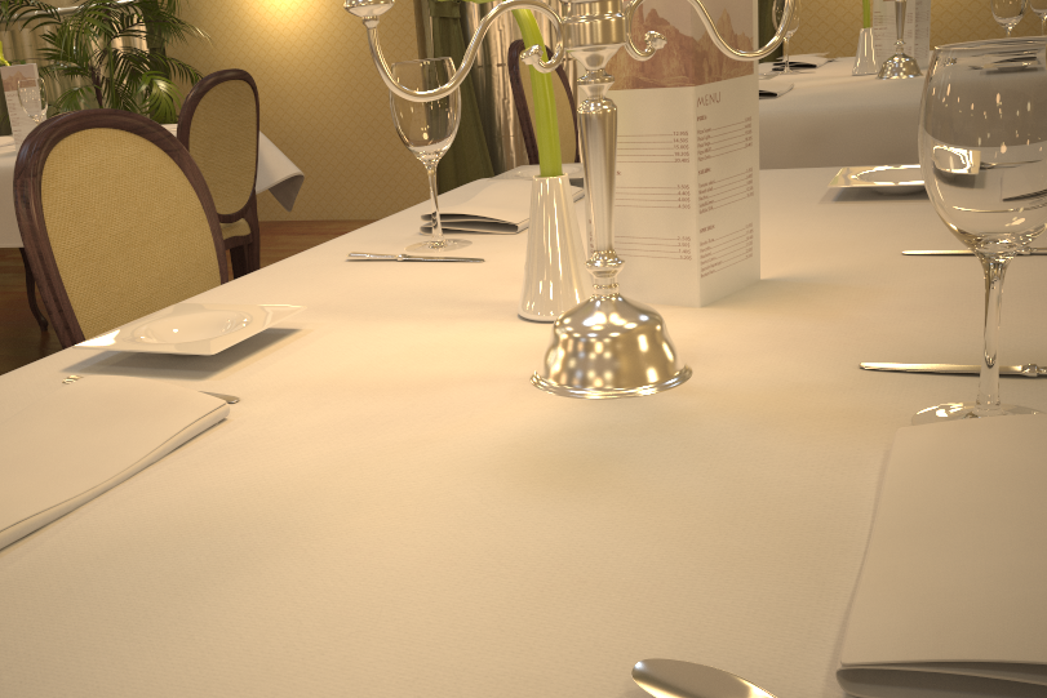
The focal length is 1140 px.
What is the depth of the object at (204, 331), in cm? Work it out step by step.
Endpoints: (80, 344), (301, 308)
Physical size ~ 21.1 cm
Apparent size = sqrt((301 - 80)**2 + (344 - 308)**2) = 224 px
Distance from the camera = focal length * physical size / apparent size = 1140 * 21.1 / 224 = 107.4 cm
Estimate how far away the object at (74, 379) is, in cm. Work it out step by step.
Endpoints: (65, 379), (239, 400)
Physical size ~ 14.6 cm
Apparent size = sqrt((239 - 65)**2 + (400 - 379)**2) = 175 px
Distance from the camera = focal length * physical size / apparent size = 1140 * 14.6 / 175 = 95.1 cm
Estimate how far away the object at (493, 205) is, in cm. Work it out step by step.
Endpoints: (421, 231), (584, 192)
Physical size ~ 23.5 cm
Apparent size = sqrt((584 - 421)**2 + (231 - 192)**2) = 168 px
Distance from the camera = focal length * physical size / apparent size = 1140 * 23.5 / 168 = 159.5 cm
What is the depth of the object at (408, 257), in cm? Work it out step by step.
Endpoints: (348, 257), (483, 259)
Physical size ~ 16.2 cm
Apparent size = sqrt((483 - 348)**2 + (259 - 257)**2) = 135 px
Distance from the camera = focal length * physical size / apparent size = 1140 * 16.2 / 135 = 136.8 cm
